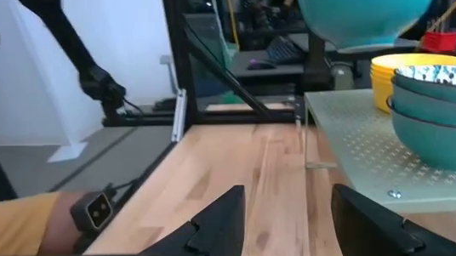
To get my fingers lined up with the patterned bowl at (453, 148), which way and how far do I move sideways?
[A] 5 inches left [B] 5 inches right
[B] 5 inches right
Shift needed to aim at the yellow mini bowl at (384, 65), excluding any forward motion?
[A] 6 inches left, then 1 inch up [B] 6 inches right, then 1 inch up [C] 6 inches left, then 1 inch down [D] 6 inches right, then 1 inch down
[B] 6 inches right, then 1 inch up
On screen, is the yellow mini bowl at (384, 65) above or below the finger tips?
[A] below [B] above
[B] above
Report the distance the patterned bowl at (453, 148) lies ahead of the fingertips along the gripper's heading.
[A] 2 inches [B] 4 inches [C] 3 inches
[B] 4 inches
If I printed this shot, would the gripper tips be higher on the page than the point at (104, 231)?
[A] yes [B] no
[A] yes
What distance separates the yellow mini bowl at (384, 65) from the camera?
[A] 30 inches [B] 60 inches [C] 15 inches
[C] 15 inches
